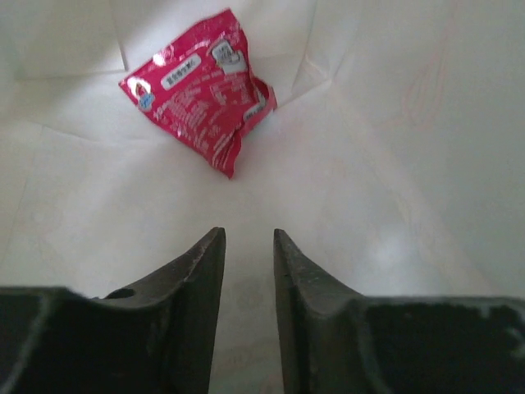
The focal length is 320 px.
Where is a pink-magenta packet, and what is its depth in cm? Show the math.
Pixel: (198, 86)
Opposite edges: (171, 43), (243, 137)
Size in the image = √((243 − 171)² + (137 − 43)²) = 118 px
True size ≈ 8.2 cm
Distance from the camera = focal length × true size / size in the image = 320 × 8.2 / 118 = 22.2 cm
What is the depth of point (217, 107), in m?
0.208
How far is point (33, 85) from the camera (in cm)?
21.0
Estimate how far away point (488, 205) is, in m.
0.227
